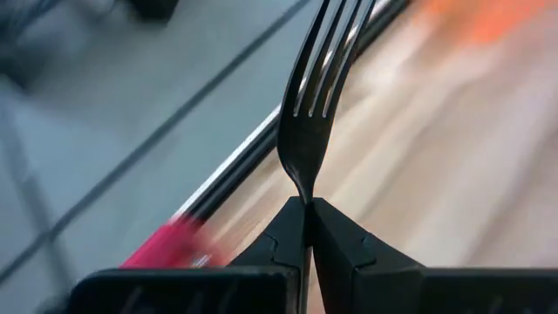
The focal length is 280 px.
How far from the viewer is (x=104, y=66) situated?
2012 millimetres

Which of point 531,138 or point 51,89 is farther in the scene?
point 51,89

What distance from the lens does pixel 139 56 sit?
1.97 meters

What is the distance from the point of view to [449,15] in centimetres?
34.9

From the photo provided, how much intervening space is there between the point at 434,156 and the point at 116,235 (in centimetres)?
146.2

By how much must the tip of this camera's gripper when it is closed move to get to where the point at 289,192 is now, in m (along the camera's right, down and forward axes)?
(-0.001, 0.019, 0.221)

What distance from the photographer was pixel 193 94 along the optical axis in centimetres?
167.0

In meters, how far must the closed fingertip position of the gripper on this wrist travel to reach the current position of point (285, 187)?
0.23

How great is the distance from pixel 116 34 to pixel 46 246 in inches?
62.82

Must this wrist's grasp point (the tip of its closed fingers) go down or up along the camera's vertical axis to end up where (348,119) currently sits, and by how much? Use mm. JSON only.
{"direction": "up", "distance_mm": 69}

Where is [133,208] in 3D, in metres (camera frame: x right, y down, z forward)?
(-0.734, 0.241, 1.395)

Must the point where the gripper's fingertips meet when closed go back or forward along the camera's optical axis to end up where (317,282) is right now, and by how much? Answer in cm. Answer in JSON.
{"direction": "forward", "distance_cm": 17.1}

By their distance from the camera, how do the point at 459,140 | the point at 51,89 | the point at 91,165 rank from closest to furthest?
the point at 459,140, the point at 91,165, the point at 51,89

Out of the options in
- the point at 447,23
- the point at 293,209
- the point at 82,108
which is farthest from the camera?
the point at 82,108

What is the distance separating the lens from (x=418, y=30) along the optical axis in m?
0.39

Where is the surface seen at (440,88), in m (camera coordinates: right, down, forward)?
(0.195, -0.087, 0.343)

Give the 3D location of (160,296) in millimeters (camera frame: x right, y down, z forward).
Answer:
(-15, 17, 35)

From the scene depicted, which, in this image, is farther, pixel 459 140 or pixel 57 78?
pixel 57 78

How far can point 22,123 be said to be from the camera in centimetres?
193.3

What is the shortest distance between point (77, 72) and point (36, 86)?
0.35m

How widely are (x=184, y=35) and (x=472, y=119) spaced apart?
6.715 feet

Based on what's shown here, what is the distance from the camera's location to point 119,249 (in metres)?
1.31

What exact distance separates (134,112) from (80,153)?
1.303ft

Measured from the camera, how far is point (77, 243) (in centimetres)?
137.7

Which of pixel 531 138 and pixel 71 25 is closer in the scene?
pixel 531 138

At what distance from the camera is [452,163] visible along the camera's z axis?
30.0cm

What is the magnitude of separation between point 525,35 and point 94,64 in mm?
2457
